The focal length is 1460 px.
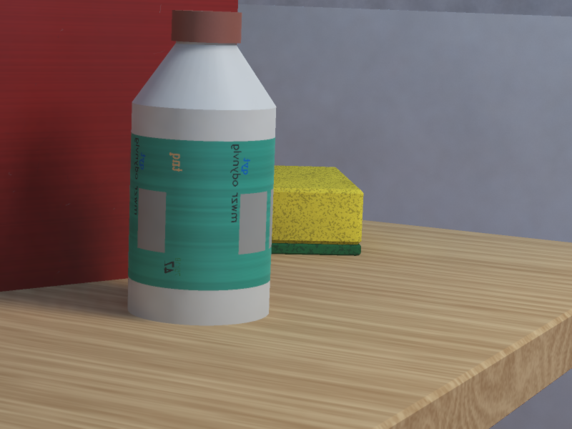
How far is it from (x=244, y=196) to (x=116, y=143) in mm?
109

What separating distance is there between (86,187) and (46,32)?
0.249 ft

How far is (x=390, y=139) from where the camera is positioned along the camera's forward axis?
1183 millimetres

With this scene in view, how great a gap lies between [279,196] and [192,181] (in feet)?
0.62

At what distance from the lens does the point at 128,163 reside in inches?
27.59

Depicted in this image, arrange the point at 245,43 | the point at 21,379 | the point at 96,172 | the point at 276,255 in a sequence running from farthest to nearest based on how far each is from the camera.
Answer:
the point at 245,43 > the point at 276,255 > the point at 96,172 > the point at 21,379

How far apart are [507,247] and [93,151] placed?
0.28 meters

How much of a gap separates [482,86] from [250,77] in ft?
1.81

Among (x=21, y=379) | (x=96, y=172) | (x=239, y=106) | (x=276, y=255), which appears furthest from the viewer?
(x=276, y=255)

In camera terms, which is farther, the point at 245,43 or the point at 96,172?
the point at 245,43

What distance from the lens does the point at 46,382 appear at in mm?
513

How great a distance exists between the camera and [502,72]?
1134 mm

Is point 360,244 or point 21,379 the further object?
point 360,244

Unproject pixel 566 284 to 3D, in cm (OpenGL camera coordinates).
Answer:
(14.2, -3.6, -73.5)

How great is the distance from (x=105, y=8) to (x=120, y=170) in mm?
78

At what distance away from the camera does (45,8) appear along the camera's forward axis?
0.66m

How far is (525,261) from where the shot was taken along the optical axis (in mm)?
801

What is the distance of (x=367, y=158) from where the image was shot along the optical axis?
47.01 inches

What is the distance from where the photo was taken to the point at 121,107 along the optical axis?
2.278ft

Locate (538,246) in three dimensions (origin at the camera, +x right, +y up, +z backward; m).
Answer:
(0.148, -0.019, -0.854)

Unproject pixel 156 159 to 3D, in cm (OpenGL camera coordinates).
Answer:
(-5.4, 2.3, -60.8)

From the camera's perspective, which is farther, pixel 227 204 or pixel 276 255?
pixel 276 255

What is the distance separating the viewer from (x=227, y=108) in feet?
1.97
